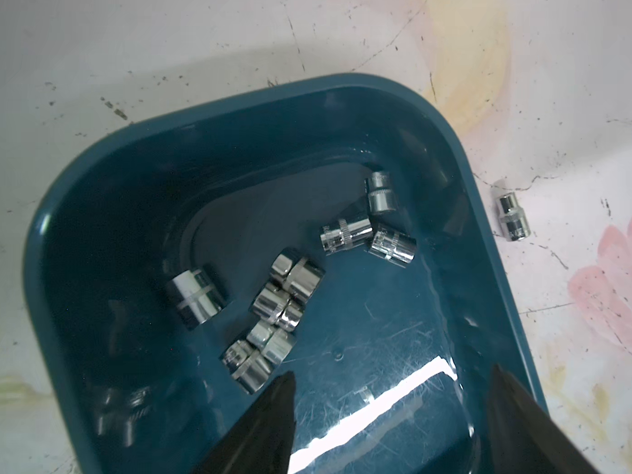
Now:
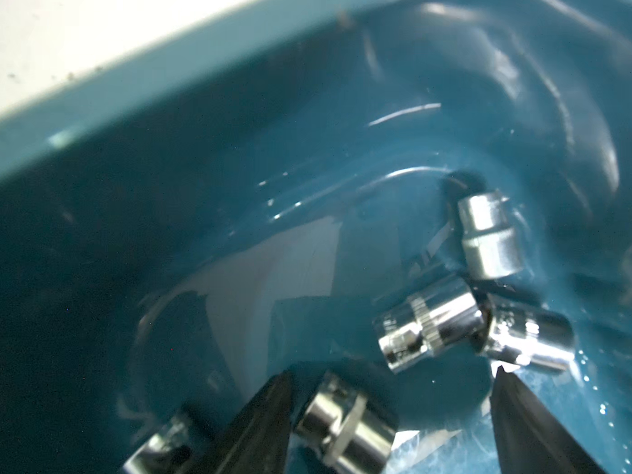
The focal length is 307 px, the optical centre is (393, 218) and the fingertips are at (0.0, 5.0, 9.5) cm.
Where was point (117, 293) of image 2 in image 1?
[185, 195]
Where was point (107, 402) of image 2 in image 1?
[157, 265]
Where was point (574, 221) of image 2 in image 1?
[421, 191]
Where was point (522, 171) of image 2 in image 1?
[400, 164]
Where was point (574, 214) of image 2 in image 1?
[421, 188]
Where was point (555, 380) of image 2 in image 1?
[404, 267]
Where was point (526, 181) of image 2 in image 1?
[401, 168]
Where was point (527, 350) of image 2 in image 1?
[391, 250]
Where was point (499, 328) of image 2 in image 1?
[378, 237]
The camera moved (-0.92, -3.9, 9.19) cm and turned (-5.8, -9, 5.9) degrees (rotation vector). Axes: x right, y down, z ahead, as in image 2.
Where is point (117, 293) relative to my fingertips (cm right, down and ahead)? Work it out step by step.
In image 1: (185, 195)
Lens distortion: small
Corrected for the turn = (185, 195) rotated by (5.8, 9, -5.9) degrees = (245, 184)
Disparity in x = 245 - 117 = 128 px
Pixels from centre = 245 - 393 = -148 px
Depth = (focal length * move right - pixels from centre * move ahead) / disparity = (307 * (-0.92) - (-148) * 9.19) / 128 = (-282.44 - (-1360.12)) / 128 = 1077.68 / 128 = 8.4 cm
Right of the camera: about -7.6 cm
Down from the camera: about 1.9 cm
From the fingertips = (right, down, depth) - fingertips = (-7.6, 1.9, 8.4) - (0.0, 5.0, 9.5) = (-7.6, -3.1, -1.1) cm
Between the fingers? no
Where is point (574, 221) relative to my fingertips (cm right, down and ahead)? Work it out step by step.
In image 1: (421, 191)
Lens distortion: small
Corrected for the turn = (421, 191) rotated by (5.8, 9, -5.9) degrees = (467, 153)
Disparity in x = 467 - 574 = -107 px
Pixels from centre = 467 - 393 = 74 px
Depth = (focal length * move right - pixels from centre * move ahead) / disparity = (307 * (-0.92) - 74 * 9.19) / (-107) = (-282.44 - 680.06) / (-107) = -962.5 / (-107) = 9.0 cm
Right of the camera = (x - centre x) * depth / focal length = (574 - 393) * 9.0 / 307 = 5.3 cm
Down from the camera = (y - centre y) * depth / focal length = (221 - 218) * 9.0 / 307 = 0.1 cm
From the fingertips = (right, down, depth) - fingertips = (5.3, 0.1, 9.0) - (0.0, 5.0, 9.5) = (5.3, -4.9, -0.5) cm
Between the fingers? no
